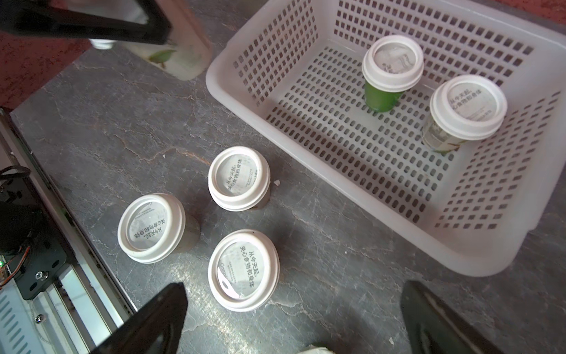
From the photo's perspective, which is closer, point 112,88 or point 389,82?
point 389,82

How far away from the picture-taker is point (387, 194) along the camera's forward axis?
0.994 ft

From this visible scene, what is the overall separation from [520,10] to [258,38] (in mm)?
446

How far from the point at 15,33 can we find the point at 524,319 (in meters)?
0.45

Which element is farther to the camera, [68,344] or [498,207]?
[68,344]

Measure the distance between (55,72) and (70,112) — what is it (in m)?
0.18

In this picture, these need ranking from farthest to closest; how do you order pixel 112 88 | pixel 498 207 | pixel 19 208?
pixel 112 88 > pixel 19 208 > pixel 498 207

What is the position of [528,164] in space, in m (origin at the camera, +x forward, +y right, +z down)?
(0.204, 0.225, -0.011)

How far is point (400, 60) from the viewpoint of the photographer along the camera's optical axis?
0.28m

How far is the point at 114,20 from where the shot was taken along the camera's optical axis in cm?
13.0

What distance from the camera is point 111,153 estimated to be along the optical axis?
1.303ft

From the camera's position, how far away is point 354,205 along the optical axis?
310 mm

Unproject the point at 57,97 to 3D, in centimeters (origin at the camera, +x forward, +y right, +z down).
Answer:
(45.9, -44.1, -14.6)

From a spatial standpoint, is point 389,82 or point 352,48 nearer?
point 389,82

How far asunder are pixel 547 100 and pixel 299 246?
308mm

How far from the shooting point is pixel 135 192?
0.37 metres

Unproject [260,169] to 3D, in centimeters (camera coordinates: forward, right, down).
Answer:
(25.9, -2.5, -0.8)

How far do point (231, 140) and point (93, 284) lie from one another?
0.864 ft

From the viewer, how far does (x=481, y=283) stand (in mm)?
262

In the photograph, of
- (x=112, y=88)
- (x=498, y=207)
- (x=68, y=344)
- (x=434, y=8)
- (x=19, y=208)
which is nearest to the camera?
(x=498, y=207)

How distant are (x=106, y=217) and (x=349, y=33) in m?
0.47

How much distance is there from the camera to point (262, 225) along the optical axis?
32.2 cm

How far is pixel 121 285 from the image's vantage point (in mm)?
326
